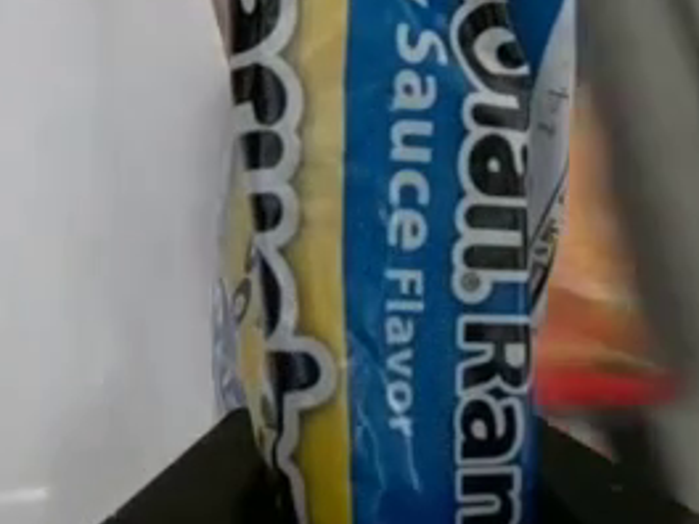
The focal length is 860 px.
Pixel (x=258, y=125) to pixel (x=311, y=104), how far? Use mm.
5 mm
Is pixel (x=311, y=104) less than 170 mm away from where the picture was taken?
yep
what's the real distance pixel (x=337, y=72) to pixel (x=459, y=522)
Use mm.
40 mm
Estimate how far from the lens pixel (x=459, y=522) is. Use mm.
74 mm
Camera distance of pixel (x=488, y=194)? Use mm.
74 mm
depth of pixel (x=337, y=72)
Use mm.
73 mm
